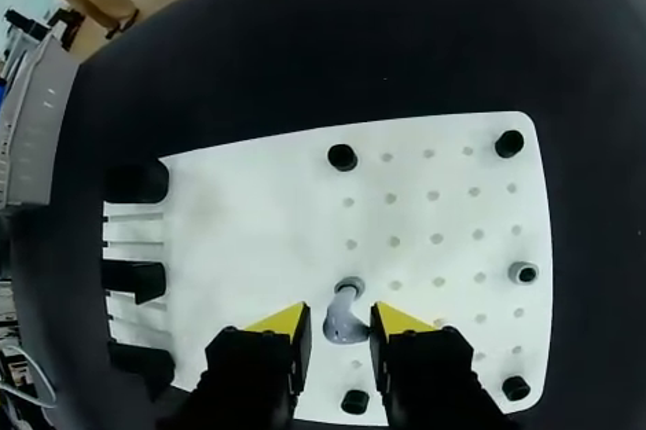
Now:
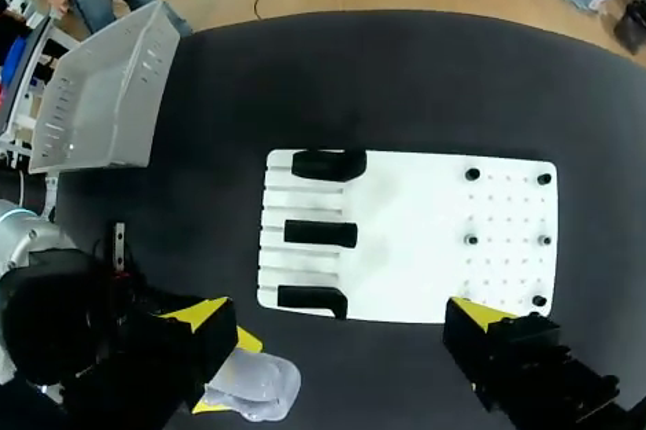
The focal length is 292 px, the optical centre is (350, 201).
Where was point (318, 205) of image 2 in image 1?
[141, 237]
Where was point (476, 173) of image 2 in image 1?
[348, 153]
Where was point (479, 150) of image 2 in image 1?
[363, 111]
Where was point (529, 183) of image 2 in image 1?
[477, 156]
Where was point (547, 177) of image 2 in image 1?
[515, 139]
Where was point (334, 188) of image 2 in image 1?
[154, 212]
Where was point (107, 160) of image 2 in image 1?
[3, 202]
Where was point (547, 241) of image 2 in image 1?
[528, 271]
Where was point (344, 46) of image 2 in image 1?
[192, 22]
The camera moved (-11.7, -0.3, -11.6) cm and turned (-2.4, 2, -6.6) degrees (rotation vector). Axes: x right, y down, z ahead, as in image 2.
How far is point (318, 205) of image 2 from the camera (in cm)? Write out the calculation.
Match in image 1: (141, 237)
Lens distortion: too large to triangulate
Estimated depth ≈ 27.0 cm
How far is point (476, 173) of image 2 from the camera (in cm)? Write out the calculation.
Match in image 1: (348, 153)
Lens distortion: too large to triangulate
Estimated depth ≈ 24.3 cm
